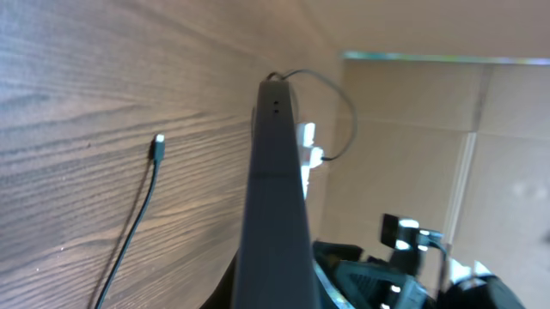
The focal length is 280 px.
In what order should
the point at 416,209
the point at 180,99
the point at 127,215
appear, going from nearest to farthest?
the point at 127,215
the point at 180,99
the point at 416,209

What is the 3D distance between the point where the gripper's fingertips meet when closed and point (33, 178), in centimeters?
20.5

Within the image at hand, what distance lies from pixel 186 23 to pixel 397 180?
0.898m

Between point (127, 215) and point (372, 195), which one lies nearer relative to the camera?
point (127, 215)

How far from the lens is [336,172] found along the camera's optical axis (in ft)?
3.544

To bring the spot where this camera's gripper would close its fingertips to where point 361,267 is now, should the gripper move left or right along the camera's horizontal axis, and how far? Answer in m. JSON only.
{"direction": "right", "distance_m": 0.091}

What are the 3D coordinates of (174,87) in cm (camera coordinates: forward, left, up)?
(30.9, 11.2, 7.5)

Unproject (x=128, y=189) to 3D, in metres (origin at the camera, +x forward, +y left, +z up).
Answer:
(0.275, 0.146, -0.034)

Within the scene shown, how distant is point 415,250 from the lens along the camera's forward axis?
33.6cm

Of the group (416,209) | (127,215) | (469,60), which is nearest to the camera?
(127,215)

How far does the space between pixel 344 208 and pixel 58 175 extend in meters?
0.985

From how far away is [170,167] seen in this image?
1.059ft

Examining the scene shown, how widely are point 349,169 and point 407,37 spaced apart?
0.494 m

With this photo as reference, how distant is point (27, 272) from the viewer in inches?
8.15

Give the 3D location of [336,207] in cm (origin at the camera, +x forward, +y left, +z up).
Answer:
(109.1, -23.6, -20.4)

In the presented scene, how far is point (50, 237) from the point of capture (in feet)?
0.713

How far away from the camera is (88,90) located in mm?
225

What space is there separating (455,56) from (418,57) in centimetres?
11.0

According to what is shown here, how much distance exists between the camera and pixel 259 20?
447 millimetres

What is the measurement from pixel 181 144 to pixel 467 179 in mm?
939

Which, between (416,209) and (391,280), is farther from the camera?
(416,209)

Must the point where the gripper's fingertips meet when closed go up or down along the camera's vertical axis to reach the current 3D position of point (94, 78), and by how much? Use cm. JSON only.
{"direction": "up", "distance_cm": 9.7}

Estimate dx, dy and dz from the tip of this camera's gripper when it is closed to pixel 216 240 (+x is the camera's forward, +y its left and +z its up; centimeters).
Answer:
(33.9, 9.2, -10.0)

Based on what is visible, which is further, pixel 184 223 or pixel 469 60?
pixel 469 60

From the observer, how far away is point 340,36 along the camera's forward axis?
81.4 cm

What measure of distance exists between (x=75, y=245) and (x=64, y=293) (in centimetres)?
4.1

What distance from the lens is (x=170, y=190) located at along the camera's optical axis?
32.9 centimetres
